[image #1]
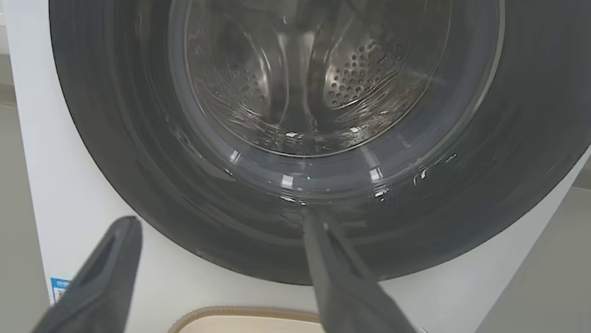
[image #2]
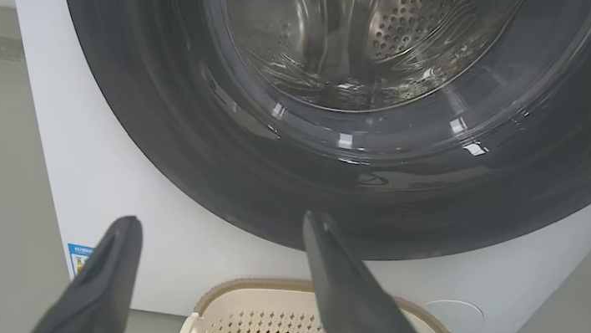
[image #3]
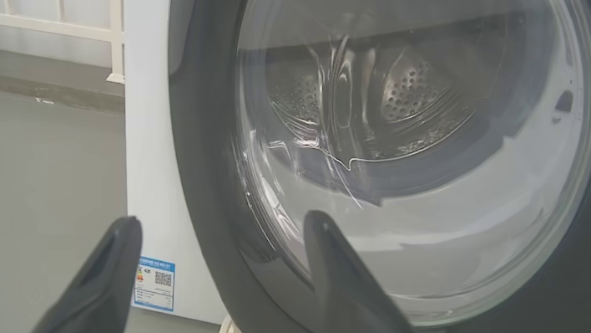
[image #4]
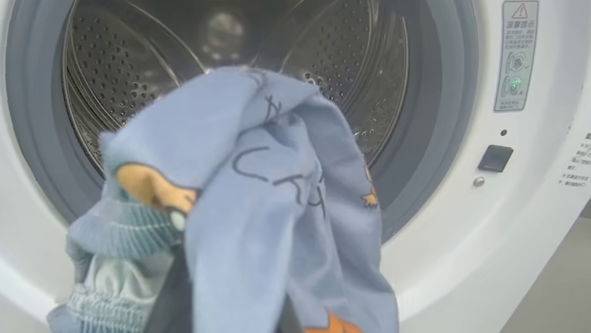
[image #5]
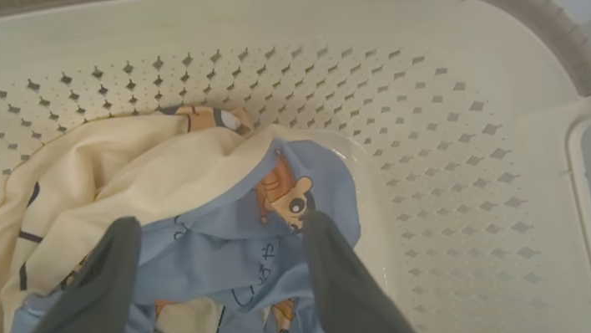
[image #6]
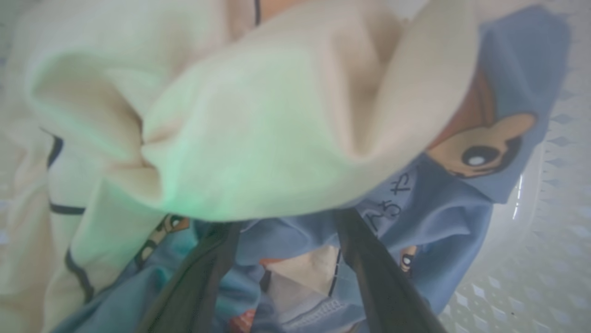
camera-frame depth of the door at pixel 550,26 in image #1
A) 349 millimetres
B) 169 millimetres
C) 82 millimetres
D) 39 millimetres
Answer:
A
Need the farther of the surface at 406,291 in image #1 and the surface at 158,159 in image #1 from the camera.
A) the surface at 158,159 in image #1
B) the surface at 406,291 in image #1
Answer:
B
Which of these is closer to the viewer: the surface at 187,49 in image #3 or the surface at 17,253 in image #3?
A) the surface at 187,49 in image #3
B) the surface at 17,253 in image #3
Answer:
A
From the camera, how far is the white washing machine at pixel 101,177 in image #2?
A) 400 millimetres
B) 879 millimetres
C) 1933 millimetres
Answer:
A
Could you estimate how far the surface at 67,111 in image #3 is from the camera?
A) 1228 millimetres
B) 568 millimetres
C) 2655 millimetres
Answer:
A
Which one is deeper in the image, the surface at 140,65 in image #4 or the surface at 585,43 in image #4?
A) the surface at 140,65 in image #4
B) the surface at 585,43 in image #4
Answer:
A
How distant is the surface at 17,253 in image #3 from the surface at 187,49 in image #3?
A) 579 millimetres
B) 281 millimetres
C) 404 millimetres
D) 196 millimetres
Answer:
A
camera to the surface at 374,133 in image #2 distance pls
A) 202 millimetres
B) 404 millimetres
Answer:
B
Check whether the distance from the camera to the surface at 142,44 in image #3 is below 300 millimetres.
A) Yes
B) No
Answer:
B
